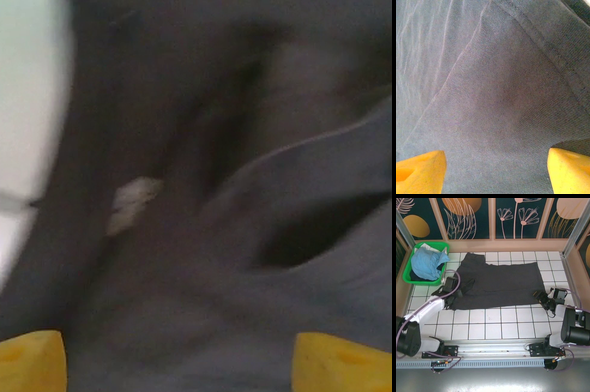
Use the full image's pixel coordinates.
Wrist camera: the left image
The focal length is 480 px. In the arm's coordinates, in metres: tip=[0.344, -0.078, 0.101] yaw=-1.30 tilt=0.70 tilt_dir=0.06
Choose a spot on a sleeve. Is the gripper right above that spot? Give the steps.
Sleeve: pixel (353, 156)
Where the gripper would land: (137, 324)
Error right in the picture ≈ 0.095 m
Error up in the picture ≈ 0.069 m
Picture right, in the arm's axes = (cos(yaw), sin(yaw)) = (cos(-1.30), sin(-1.30)) = (0.267, -0.964)
Picture up, in the arm's axes = (-sin(yaw), cos(yaw)) = (0.964, 0.267)
Move = error right * picture right + error up * picture up = 0.095 * (0.267, -0.964) + 0.069 * (0.964, 0.267) = (0.092, -0.073) m
Target = tip + move = (0.344, -0.078) + (0.092, -0.073) = (0.436, -0.151) m
Distance to move = sqrt(0.092^2 + (-0.073)^2) = 0.117 m
Lined up (within 0.02 m)? 0.117 >= 0.02, so no
